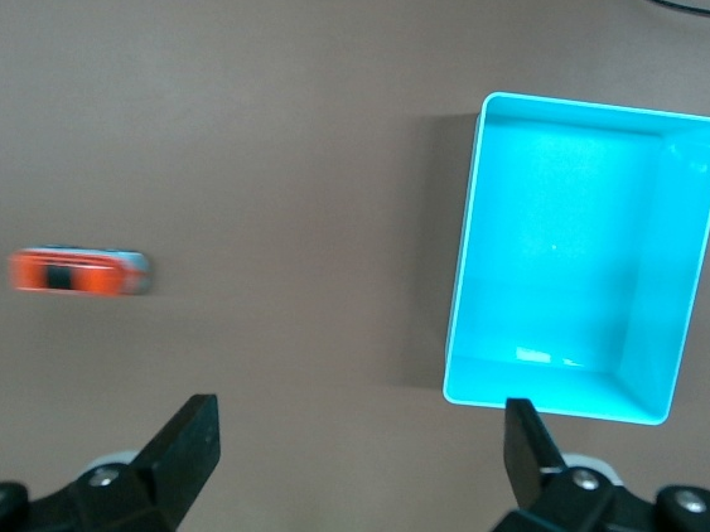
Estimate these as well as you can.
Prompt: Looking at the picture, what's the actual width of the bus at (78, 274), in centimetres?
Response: Around 5.2 centimetres, I'd say.

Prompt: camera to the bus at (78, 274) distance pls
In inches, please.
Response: About 21.6 inches.

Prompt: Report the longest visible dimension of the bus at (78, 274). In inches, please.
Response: Approximately 7.0 inches.

